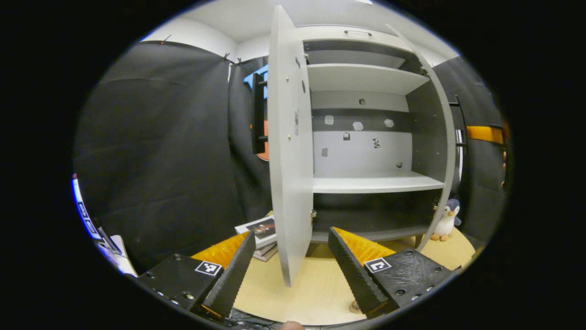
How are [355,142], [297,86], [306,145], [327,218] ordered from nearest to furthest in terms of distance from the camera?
[297,86]
[306,145]
[327,218]
[355,142]

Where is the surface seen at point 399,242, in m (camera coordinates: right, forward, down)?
(0.447, 0.407, 0.350)

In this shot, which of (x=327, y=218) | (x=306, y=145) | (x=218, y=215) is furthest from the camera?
(x=218, y=215)

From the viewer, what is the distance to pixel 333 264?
39.5cm

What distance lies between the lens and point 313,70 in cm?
39.2

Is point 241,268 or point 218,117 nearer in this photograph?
point 241,268

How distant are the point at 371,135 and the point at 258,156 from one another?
669mm

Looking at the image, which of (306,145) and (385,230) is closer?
(306,145)

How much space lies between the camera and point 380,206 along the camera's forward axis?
1.836 ft

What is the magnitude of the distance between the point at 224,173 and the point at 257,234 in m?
0.52

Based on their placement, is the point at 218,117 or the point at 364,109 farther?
the point at 218,117

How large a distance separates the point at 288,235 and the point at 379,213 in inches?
19.42

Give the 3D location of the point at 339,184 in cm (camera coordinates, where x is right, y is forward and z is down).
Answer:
(14.0, 42.1, 5.5)

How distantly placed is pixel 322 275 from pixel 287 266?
0.29 m

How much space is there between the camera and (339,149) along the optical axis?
0.63 meters

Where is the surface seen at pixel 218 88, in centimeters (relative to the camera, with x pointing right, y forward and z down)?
(-50.0, 76.3, -61.0)

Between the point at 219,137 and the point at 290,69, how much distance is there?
783 mm

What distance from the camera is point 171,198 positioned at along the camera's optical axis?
57.5cm

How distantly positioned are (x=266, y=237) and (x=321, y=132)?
556 millimetres

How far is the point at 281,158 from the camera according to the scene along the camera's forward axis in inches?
6.33

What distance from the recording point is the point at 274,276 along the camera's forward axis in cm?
36.0

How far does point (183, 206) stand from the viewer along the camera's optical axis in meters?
0.63

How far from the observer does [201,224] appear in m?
0.71
